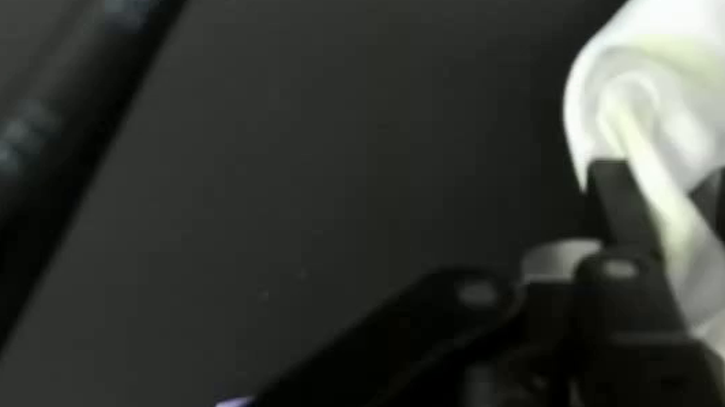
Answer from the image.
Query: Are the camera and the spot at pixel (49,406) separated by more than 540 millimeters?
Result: No.
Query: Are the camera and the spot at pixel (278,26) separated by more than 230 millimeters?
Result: No.
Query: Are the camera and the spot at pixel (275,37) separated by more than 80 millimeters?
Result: Yes.
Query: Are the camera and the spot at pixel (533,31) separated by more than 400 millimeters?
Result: No.
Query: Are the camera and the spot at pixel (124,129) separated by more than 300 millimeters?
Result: No.
